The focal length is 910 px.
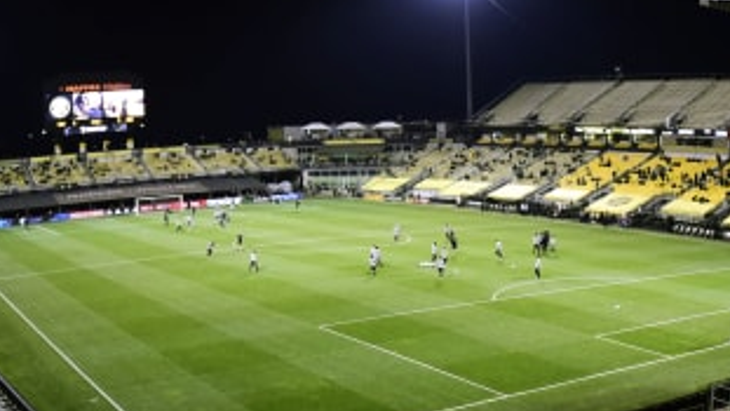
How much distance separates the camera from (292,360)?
30327 millimetres

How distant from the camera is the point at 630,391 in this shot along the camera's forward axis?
26147 millimetres

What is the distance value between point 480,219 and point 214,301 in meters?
33.1

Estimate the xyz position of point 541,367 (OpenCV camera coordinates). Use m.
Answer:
(5.71, 5.24, 28.85)

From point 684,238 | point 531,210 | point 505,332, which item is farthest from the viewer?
point 531,210

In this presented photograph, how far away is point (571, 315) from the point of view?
117 feet

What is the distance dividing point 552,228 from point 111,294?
31383mm

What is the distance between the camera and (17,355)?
32416mm

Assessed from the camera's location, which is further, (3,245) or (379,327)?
(3,245)

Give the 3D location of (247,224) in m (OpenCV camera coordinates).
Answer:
(-8.56, 1.49, 67.87)

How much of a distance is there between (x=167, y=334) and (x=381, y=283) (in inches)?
472

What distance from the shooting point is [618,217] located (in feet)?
211

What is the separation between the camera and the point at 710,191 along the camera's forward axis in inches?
2519

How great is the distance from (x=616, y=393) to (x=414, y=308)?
1268 centimetres

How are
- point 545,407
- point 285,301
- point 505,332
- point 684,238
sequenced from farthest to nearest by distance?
point 684,238
point 285,301
point 505,332
point 545,407

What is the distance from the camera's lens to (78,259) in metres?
53.2

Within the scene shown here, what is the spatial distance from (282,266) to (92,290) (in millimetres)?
9748

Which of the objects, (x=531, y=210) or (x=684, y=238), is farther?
(x=531, y=210)

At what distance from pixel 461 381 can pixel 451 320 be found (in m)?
7.68

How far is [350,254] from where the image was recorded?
171ft

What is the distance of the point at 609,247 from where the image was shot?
52.7 m

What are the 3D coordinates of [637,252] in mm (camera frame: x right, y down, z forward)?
(15464, 2692, 50767)
